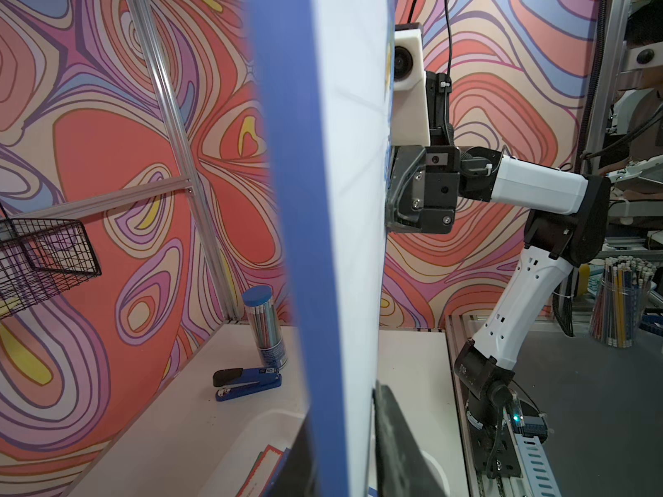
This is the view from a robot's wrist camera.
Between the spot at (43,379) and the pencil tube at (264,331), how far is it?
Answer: 40.2 centimetres
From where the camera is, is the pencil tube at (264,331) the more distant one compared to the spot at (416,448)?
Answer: yes
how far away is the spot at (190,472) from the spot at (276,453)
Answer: 16.4 centimetres
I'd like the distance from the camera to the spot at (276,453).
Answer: 52.9 centimetres
